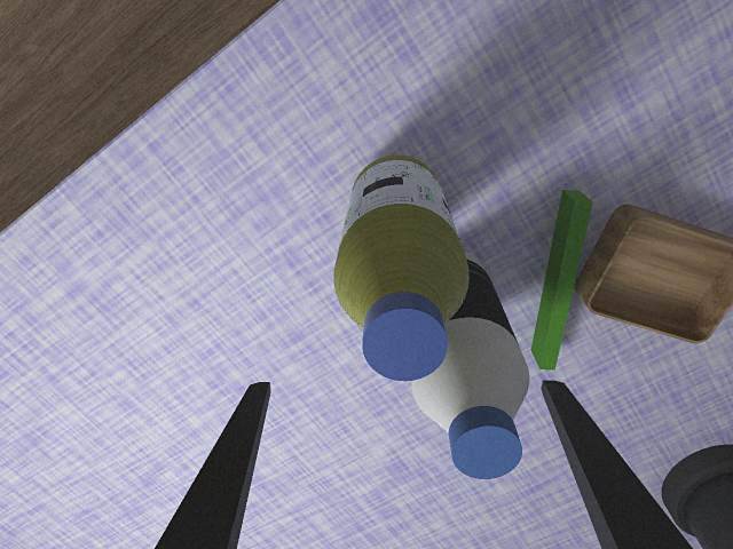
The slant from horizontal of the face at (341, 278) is 64°.
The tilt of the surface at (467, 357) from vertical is 28°.
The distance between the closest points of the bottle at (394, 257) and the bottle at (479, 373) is 13 mm.
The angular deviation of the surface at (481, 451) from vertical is 90°.
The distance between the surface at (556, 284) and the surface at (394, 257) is 177 mm.
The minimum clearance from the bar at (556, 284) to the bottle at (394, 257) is 77 mm.
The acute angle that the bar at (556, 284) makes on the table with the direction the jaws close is 87°.
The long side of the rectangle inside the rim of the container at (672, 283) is 86 mm.
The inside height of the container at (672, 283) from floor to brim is 25 mm.
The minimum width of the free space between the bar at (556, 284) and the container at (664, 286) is 11 mm.
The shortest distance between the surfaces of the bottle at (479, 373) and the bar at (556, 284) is 37 mm.
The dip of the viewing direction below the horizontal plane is 65°.
